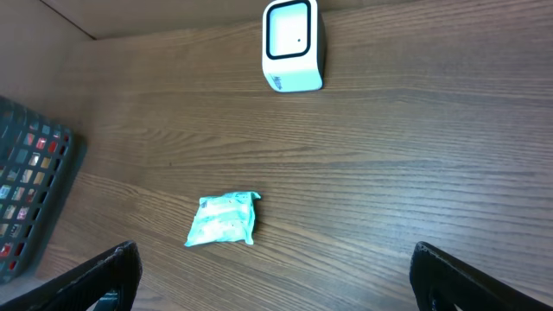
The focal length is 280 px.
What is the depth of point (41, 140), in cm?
57.7
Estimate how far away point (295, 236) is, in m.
0.396
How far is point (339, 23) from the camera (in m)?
0.478
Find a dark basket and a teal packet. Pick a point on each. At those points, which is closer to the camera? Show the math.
Dark basket: pixel (37, 142), depth ≈ 57.1 cm
Teal packet: pixel (225, 215), depth ≈ 42.0 cm
Compare the depths: 42.0 < 57.1
Answer: teal packet
